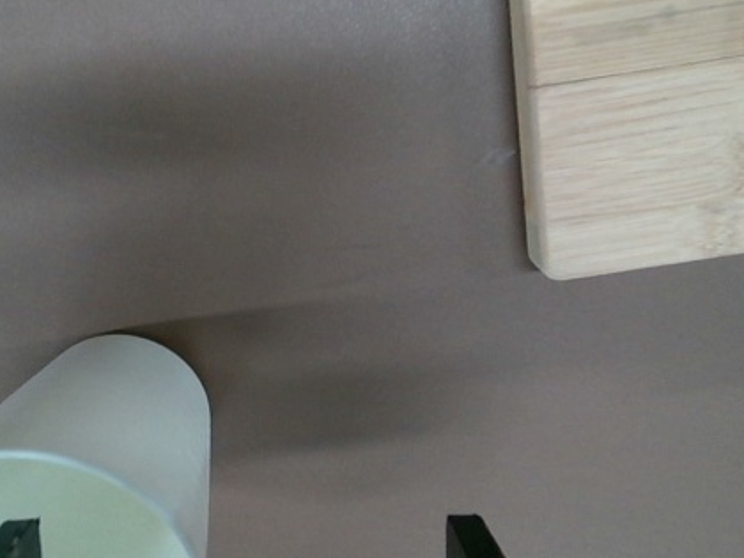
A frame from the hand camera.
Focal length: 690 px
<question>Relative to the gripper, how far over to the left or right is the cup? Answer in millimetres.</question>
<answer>32 mm to the left</answer>
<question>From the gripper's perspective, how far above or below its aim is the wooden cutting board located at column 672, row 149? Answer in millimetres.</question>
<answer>91 mm up</answer>
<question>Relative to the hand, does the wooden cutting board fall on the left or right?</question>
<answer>right</answer>
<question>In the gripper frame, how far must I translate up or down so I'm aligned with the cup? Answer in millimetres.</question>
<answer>22 mm up</answer>
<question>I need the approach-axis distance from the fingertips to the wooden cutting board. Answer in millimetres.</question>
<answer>29 mm</answer>
